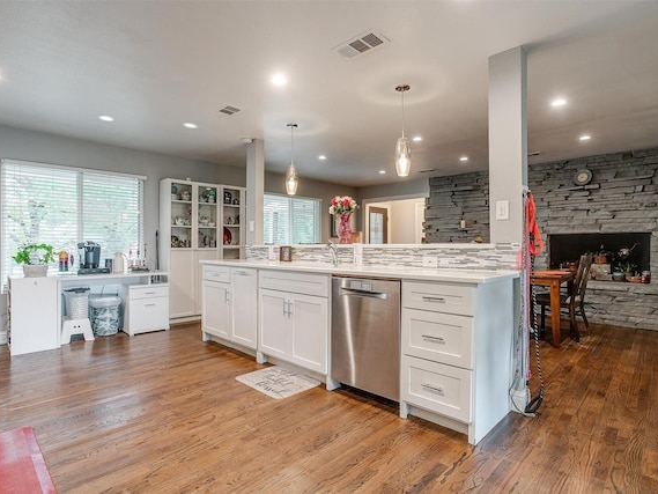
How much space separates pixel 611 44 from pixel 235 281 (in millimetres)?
3598

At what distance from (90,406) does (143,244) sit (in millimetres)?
3162

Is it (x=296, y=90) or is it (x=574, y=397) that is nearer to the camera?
(x=574, y=397)

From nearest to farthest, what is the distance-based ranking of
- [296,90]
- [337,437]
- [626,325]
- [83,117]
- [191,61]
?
1. [337,437]
2. [191,61]
3. [296,90]
4. [83,117]
5. [626,325]

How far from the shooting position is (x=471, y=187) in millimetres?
7138

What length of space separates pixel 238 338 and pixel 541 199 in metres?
5.32

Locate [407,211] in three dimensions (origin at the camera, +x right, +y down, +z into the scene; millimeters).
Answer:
(2126, -966, 10051)

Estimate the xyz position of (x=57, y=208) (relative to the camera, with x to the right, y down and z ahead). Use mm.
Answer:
(-3391, -474, 4627)

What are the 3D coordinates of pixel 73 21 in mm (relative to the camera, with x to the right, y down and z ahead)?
(-1558, -1374, 2262)

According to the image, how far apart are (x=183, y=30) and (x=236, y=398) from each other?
8.26 ft

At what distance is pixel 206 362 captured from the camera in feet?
11.6

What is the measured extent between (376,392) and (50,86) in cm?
366

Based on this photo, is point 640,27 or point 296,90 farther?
point 296,90

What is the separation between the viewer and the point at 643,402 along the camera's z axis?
8.81ft

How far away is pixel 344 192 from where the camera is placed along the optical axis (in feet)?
28.8

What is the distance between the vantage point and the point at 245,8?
2.13 meters

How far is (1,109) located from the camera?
3714 mm

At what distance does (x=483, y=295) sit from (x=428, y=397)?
2.35ft

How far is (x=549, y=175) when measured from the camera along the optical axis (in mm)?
6081

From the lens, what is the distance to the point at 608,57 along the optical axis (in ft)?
8.78

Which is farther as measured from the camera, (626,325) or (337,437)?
(626,325)

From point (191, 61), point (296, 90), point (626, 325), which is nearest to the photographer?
point (191, 61)

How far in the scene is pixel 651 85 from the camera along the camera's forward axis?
3142 mm
